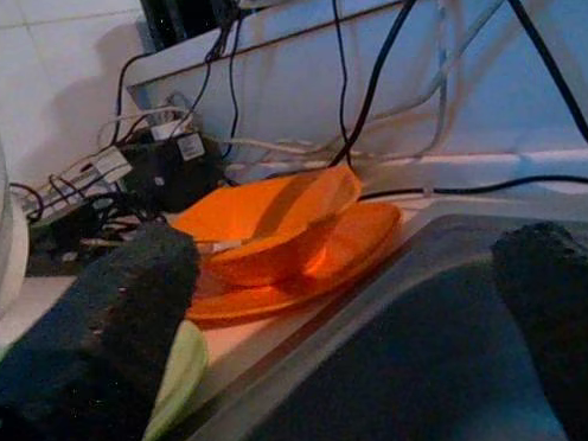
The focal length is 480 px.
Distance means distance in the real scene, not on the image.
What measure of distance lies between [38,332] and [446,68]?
42.1 centimetres

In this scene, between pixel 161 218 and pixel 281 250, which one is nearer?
pixel 281 250

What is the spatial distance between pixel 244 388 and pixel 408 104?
316 mm

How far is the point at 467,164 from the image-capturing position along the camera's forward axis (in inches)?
18.08

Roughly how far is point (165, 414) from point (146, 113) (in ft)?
2.03

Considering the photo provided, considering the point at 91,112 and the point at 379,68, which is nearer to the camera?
the point at 379,68

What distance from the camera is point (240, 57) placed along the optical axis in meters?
0.65

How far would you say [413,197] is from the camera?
509mm

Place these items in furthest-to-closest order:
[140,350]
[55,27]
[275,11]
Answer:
[55,27] → [275,11] → [140,350]

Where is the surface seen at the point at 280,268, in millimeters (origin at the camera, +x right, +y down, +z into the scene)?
(-11, 39, 396)

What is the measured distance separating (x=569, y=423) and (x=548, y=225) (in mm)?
37

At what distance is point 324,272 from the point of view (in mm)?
404

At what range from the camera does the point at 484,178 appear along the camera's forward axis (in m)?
0.45

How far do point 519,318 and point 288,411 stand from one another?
23.2cm

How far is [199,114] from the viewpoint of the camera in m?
0.78

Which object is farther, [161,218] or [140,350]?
[161,218]

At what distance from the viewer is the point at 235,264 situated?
37.3cm

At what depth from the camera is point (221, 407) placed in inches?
11.62

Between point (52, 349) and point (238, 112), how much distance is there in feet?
2.17

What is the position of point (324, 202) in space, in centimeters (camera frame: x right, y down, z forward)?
(3.0, -1.8, 46.7)

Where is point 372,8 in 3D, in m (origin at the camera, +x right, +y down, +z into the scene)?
(0.077, -0.207, 0.456)

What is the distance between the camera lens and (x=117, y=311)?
6.9 centimetres

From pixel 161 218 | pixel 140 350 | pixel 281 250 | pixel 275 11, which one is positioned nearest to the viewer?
pixel 140 350
